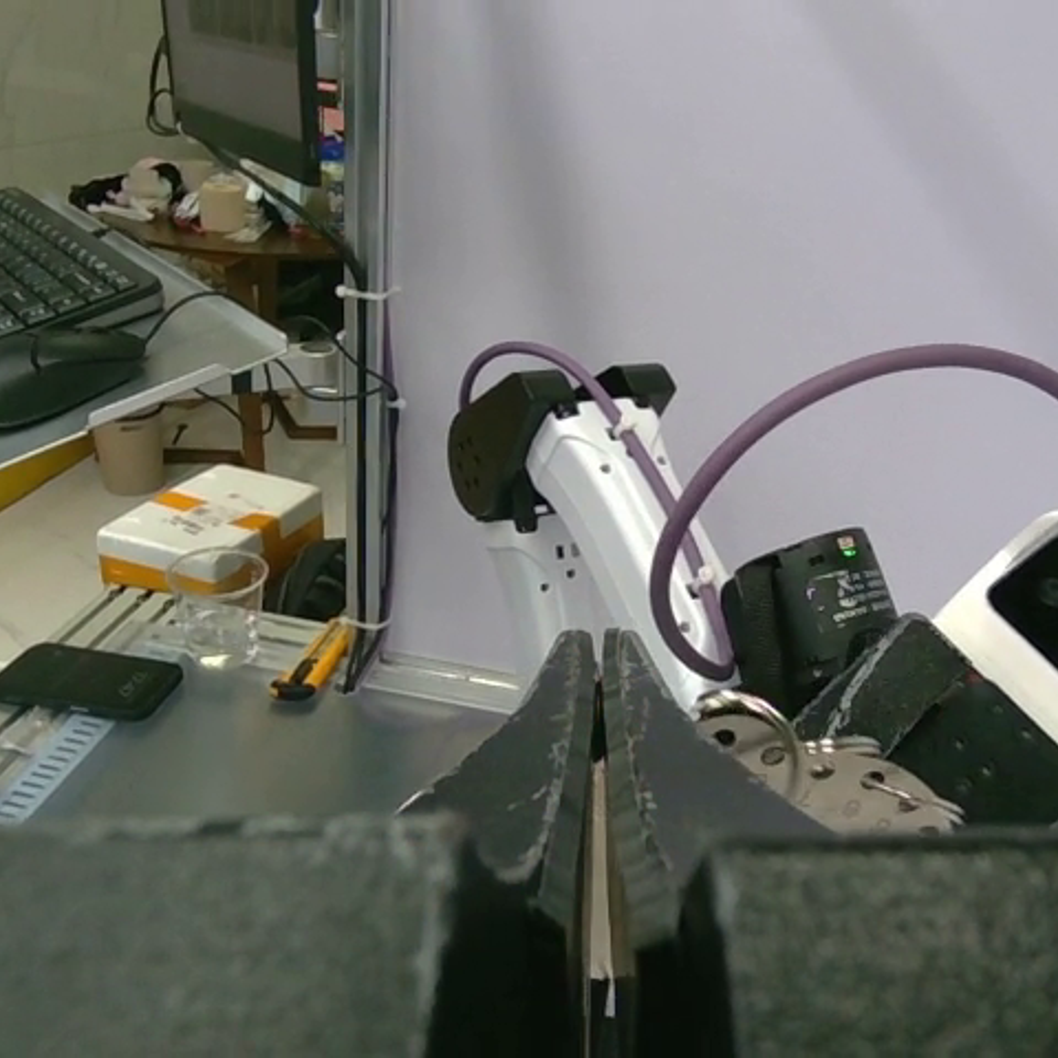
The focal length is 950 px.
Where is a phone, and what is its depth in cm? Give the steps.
Pixel: (60, 677)
Opposite edges: (5, 670), (171, 694)
Apparent size = √((171 - 5)² + (694 - 670)²) = 168 px
True size ≈ 15.7 cm
Depth = focal length × true size / apparent size = 950 × 15.7 / 168 = 88.8 cm
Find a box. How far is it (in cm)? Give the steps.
Pixel: (241, 508)
Opposite edges: (98, 535), (320, 517)
Apparent size = √((320 - 98)² + (535 - 517)²) = 223 px
True size ≈ 33.1 cm
Depth = focal length × true size / apparent size = 950 × 33.1 / 223 = 141.0 cm
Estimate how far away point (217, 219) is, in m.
2.508
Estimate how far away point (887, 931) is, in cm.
3.1
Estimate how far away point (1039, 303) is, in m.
0.716
